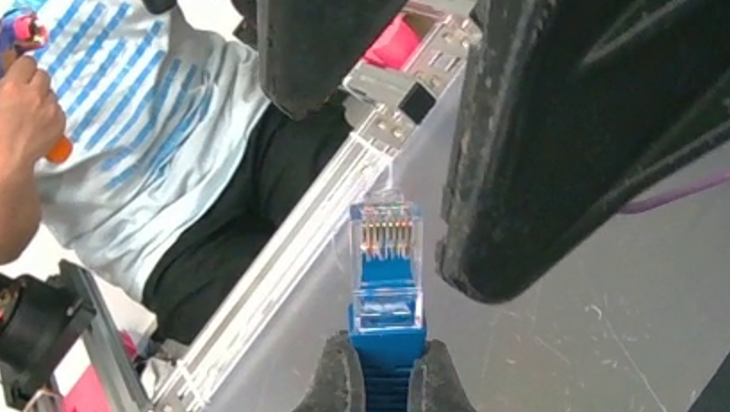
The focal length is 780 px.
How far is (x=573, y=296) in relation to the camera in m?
0.504

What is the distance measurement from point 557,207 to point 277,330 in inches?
24.90

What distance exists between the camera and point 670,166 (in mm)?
107

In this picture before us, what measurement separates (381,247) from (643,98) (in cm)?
4.9

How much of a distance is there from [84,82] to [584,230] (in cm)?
100.8

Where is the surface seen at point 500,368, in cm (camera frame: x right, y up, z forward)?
(9.2, -11.0, 51.5)

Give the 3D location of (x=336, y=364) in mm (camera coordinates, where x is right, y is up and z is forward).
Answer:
(-4, -26, 124)

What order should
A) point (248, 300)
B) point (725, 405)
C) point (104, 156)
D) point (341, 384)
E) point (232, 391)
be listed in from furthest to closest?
point (104, 156) → point (248, 300) → point (232, 391) → point (725, 405) → point (341, 384)

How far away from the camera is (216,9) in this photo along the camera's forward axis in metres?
1.098

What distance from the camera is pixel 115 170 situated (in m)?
1.035

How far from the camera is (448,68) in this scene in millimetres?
746

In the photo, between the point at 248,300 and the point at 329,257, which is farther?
the point at 248,300

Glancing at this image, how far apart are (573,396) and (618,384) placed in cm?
3.0

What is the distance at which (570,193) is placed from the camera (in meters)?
0.104

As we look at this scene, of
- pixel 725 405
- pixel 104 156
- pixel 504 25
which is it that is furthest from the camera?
pixel 104 156

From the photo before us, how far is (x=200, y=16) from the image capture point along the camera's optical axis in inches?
42.87

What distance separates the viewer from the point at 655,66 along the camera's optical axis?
0.322 feet

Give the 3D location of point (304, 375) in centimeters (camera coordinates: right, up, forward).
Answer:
(-5.1, -14.6, 66.0)

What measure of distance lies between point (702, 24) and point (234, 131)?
97.1cm

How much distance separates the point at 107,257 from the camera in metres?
1.076

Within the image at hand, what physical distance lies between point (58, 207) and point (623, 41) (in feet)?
3.477

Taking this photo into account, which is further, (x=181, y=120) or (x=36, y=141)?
(x=181, y=120)

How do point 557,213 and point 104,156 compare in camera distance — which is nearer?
point 557,213
